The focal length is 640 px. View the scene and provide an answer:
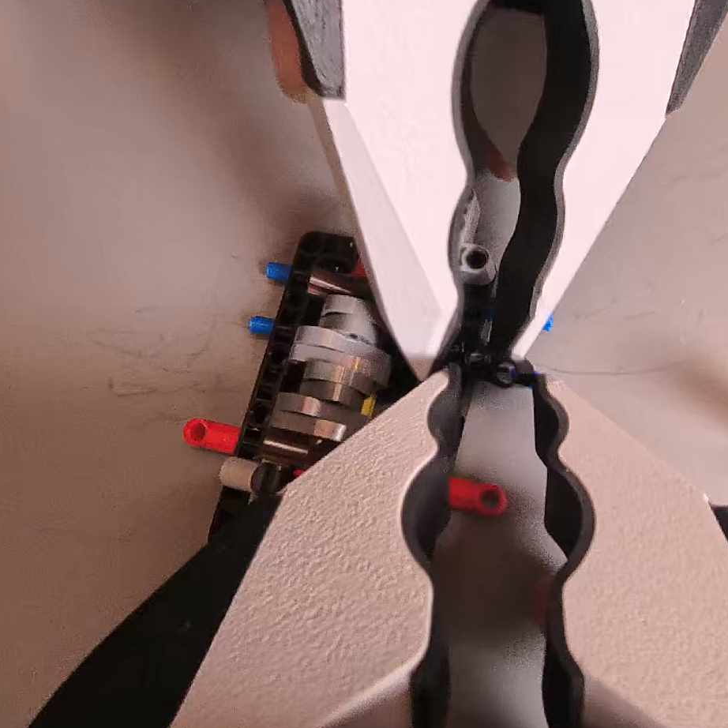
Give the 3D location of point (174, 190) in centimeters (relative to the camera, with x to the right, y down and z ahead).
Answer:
(-5.2, -5.0, 21.7)

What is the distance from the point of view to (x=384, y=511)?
9.2cm

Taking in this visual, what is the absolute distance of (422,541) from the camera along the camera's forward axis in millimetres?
99

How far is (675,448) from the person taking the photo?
0.144 m

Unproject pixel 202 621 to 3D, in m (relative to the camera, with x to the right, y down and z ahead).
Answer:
(-0.018, 0.031, 0.079)

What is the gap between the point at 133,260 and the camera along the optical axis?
215 millimetres

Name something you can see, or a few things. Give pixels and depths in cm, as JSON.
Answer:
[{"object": "red pin", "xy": [208, 430], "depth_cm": 18.2}, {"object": "partly built lego assembly", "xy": [311, 374], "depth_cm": 15.5}]

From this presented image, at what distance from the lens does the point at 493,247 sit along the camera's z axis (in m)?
0.176

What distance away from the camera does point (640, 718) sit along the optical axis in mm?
57

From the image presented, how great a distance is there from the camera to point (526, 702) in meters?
0.141

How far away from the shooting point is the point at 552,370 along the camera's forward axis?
16.0 cm
